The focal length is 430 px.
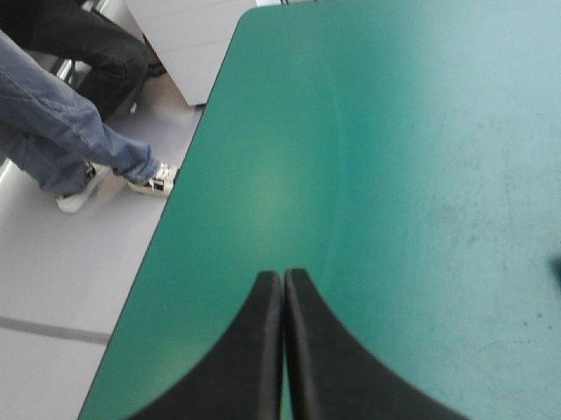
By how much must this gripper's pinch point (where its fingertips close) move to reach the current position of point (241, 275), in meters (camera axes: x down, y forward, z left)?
(0.054, 0.307, 0.037)

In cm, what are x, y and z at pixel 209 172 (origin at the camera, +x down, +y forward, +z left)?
(-1.8, 50.7, 8.0)

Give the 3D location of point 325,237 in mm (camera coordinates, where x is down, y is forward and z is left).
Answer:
(48, 423, -47)

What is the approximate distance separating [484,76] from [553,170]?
0.132 metres

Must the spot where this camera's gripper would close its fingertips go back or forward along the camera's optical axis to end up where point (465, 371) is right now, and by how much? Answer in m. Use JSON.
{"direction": "forward", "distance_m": 0.215}

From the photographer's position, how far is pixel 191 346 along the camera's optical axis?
1.321 ft

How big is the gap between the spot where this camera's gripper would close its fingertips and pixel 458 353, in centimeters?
28.0

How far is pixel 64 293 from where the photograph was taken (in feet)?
5.250

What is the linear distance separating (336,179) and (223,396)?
40.1 cm

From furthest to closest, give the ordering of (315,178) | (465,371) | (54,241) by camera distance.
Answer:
(54,241), (315,178), (465,371)

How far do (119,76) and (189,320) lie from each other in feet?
4.864

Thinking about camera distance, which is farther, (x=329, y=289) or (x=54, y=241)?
(x=54, y=241)

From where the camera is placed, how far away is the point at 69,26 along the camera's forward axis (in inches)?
58.11

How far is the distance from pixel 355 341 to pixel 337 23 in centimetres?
56.8

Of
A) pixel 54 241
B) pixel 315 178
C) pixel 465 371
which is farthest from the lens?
pixel 54 241

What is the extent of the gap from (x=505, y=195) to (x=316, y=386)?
0.390 metres

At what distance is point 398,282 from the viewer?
1.257 ft

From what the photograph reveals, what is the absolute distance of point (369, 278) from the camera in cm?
39.1

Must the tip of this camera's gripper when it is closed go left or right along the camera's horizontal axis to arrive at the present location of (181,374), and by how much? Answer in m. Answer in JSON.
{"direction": "left", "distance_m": 0.087}

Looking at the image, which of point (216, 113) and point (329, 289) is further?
point (216, 113)

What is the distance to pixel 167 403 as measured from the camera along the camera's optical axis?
6.2 centimetres

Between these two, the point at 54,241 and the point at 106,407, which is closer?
the point at 106,407

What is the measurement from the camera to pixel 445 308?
36.2cm

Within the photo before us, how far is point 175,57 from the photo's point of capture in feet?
5.764

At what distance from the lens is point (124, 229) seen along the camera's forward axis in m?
1.690

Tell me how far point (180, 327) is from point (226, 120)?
25.7cm

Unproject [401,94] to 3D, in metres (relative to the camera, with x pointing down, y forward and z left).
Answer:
(-0.106, 0.493, -0.140)
